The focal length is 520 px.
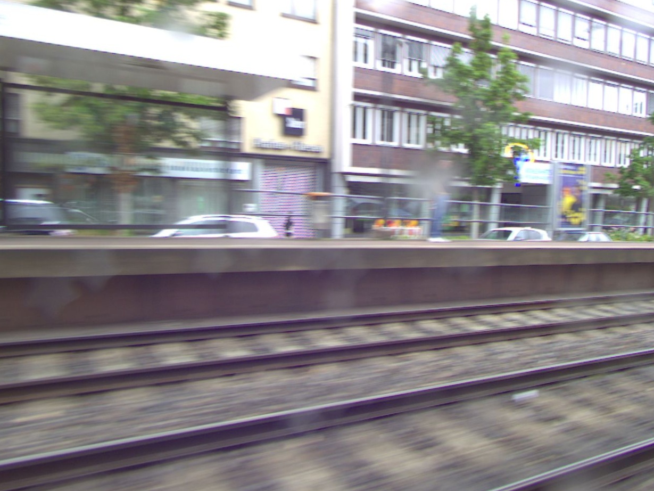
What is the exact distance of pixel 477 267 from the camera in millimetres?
10938

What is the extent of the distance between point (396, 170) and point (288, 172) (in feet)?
19.7

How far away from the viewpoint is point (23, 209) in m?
8.17

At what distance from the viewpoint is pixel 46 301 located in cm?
704

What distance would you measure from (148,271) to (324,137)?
15.8m

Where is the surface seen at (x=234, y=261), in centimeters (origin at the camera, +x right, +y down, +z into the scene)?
(-133, 22, 760)

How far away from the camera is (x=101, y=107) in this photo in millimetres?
15372

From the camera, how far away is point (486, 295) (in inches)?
361

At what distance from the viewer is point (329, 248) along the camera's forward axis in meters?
8.32

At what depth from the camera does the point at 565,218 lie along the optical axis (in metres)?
14.6

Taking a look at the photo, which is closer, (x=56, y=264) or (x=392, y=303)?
(x=56, y=264)

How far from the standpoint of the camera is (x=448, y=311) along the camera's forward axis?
852cm

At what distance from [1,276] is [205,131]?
1077 centimetres

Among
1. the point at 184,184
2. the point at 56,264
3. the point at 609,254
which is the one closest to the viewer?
the point at 56,264

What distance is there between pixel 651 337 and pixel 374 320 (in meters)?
3.76

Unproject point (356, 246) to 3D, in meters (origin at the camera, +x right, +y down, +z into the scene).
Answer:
(0.49, 0.02, 8.56)

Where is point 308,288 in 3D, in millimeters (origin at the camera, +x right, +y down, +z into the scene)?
(-309, 705, 8941)

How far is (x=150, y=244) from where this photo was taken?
22.8ft

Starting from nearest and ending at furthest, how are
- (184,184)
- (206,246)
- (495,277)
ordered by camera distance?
(206,246) < (495,277) < (184,184)

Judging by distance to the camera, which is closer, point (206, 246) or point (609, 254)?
point (206, 246)

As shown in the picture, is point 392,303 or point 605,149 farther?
point 605,149

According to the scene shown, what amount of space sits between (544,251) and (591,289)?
256cm

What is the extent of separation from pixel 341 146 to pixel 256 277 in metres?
14.1
